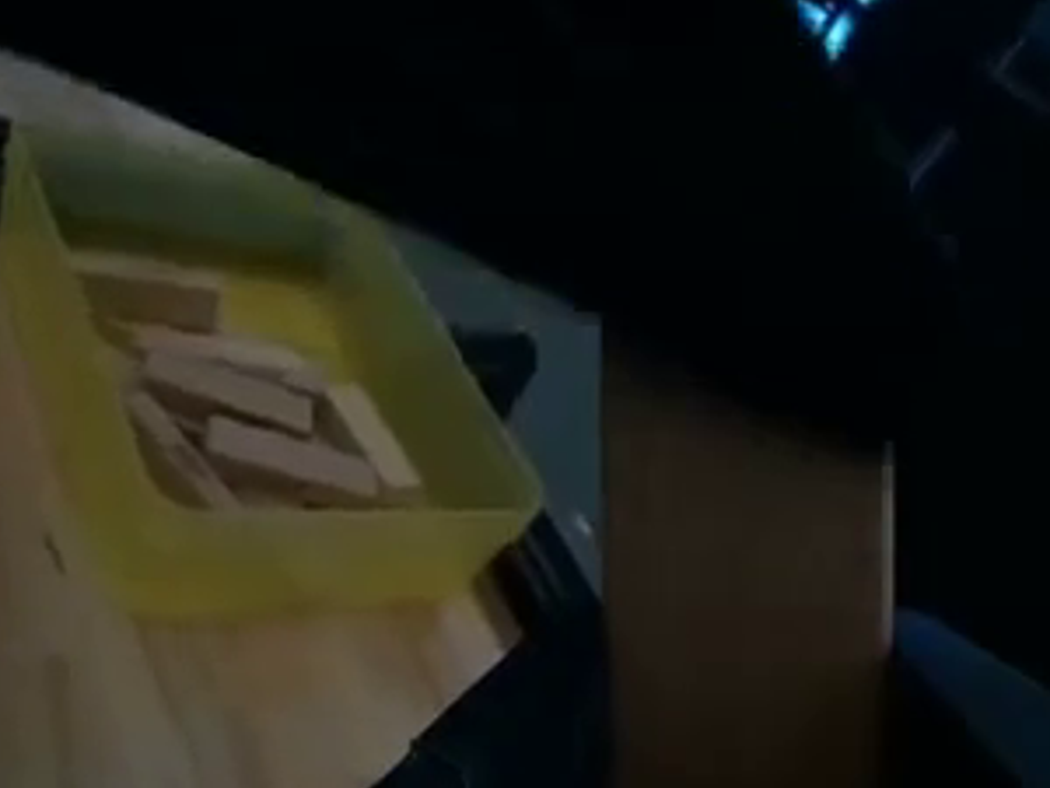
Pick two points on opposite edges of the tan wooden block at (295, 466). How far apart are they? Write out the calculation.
Actual span ≈ 7.6 cm
Edges: (207, 440), (374, 490)
Span in pixels = √((374 − 207)² + (490 − 440)²) = 174 px
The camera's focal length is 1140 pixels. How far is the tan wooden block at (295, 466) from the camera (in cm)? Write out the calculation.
Depth = focal length × actual span ÷ span in pixels = 1140 × 7.6 ÷ 174 = 49.8 cm
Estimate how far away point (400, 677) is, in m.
0.489
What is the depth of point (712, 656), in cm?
9.5
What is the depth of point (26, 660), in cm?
39.8
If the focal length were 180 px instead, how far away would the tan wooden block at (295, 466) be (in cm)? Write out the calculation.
Depth = focal length × actual span ÷ span in pixels = 180 × 7.6 ÷ 174 = 7.9 cm
